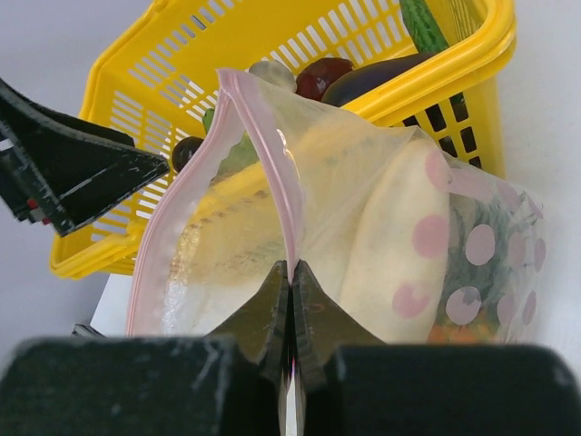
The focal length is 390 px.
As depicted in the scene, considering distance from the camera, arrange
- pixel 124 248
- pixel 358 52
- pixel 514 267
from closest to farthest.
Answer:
pixel 514 267 → pixel 124 248 → pixel 358 52

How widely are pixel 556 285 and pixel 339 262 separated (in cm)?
28.1

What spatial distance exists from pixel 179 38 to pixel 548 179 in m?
0.466

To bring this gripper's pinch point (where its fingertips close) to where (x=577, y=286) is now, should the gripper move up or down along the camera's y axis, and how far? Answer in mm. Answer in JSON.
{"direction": "down", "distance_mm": 40}

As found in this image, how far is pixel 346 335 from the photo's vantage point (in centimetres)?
8.2

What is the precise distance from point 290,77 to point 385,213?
0.400 metres

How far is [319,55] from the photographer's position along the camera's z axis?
0.553m

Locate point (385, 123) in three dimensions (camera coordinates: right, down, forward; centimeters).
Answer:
(5.8, -5.8, 24.4)

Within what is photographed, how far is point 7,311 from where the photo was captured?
2.465 feet

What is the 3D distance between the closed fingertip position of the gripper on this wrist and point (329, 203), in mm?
34

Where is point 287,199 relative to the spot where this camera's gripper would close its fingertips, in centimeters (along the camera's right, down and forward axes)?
(-0.1, -2.6, -1.2)

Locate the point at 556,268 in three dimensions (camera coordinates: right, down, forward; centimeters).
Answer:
(24.0, 4.6, 35.5)

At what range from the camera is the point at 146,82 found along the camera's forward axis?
0.575 meters

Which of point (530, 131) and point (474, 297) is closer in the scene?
point (474, 297)

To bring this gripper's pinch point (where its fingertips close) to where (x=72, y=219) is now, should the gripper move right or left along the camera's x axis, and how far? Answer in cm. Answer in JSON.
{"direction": "left", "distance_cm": 14.2}

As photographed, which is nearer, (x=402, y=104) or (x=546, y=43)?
(x=402, y=104)

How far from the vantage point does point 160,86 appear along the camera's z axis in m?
0.584

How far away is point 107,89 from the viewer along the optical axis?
0.543m

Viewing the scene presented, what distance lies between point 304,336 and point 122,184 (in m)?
0.235

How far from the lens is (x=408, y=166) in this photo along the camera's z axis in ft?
0.629

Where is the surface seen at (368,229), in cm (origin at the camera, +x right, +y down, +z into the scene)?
(3.6, 0.5, 18.2)

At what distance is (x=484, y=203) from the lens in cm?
22.8

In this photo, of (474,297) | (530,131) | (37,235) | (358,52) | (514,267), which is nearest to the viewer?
(474,297)

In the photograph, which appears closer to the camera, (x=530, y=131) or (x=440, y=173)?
(x=440, y=173)

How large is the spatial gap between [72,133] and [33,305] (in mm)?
682

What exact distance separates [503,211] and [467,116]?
6.9 centimetres

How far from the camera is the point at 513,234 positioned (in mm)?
256
